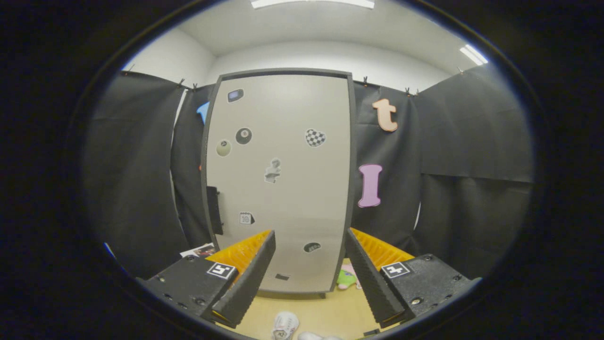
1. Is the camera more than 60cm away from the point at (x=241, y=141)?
no
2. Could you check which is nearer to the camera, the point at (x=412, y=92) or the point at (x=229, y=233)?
the point at (x=229, y=233)
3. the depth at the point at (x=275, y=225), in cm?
34.3cm
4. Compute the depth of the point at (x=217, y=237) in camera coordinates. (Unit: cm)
33.8cm
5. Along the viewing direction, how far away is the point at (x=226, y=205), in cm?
33.0cm
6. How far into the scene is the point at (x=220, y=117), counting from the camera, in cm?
29.8cm
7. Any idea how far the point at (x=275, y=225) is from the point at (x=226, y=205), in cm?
13.0cm
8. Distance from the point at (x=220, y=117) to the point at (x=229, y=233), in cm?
32.8cm
